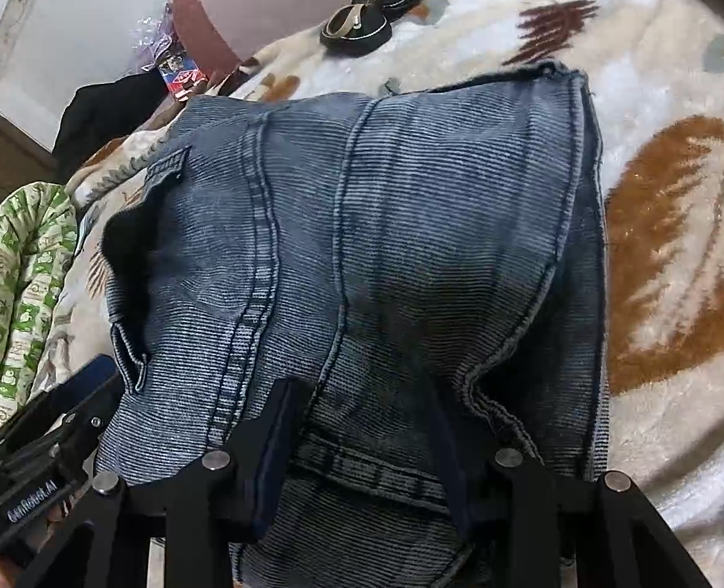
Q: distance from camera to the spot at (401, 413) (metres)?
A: I'd estimate 0.108 m.
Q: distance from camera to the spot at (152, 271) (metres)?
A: I'd estimate 0.154 m.
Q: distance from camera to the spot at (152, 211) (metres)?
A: I'd estimate 0.155 m.
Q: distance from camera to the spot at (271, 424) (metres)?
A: I'd estimate 0.091 m.
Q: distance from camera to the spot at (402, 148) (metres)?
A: I'd estimate 0.119 m.
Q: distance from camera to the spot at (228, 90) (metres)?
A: I'd estimate 0.375 m.
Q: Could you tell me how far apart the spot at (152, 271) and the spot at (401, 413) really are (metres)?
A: Straight line: 0.126 m.
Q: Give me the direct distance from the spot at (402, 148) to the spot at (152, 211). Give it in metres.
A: The distance is about 0.118 m.
